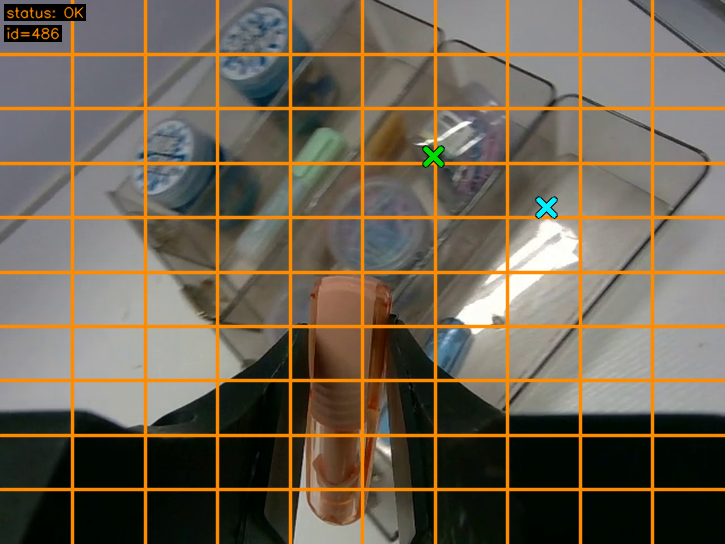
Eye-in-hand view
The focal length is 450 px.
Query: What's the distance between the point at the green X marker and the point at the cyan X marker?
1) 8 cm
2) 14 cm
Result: 1) 8 cm
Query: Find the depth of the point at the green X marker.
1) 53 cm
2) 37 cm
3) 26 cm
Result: 3) 26 cm
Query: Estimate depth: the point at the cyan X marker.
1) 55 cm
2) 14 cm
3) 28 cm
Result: 3) 28 cm
